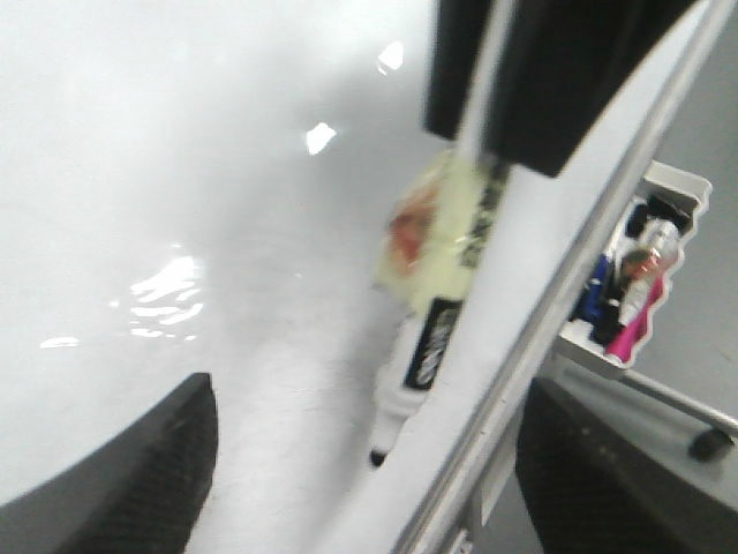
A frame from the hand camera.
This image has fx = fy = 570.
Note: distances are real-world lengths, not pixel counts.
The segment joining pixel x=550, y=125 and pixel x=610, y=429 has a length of 6.3 centimeters.
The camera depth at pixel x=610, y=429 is 9.1 centimeters.
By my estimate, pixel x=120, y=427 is 19.0 centimeters from the camera.
